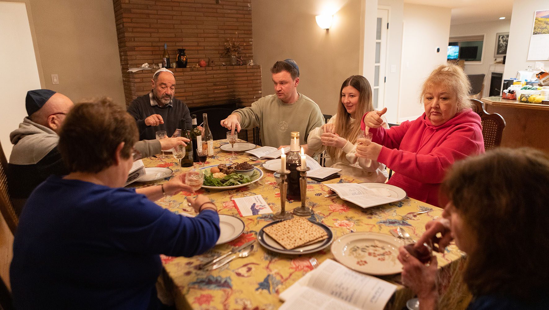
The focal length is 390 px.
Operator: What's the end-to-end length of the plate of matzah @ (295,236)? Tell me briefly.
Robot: 0.26 meters end to end.
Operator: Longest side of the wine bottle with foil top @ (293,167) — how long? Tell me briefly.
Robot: I'd say 0.30 meters.
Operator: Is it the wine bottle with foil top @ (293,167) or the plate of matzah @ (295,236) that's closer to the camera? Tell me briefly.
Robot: The plate of matzah is the nearer one.
